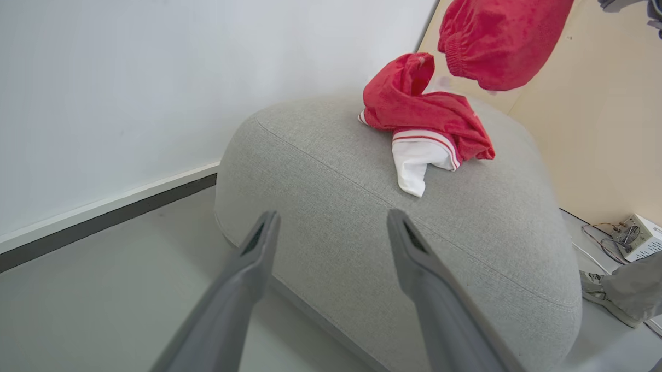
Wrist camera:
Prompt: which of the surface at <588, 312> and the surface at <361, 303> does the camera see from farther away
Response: The surface at <588, 312> is further away.

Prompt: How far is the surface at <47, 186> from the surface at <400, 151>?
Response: Approximately 0.559 m.

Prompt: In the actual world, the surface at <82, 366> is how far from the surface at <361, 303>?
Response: My estimate is 0.407 m.

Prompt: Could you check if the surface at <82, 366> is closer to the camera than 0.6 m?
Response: Yes

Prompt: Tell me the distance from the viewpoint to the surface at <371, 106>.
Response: The depth is 0.393 m.

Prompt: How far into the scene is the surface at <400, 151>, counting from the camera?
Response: It's roughly 0.372 m from the lens.

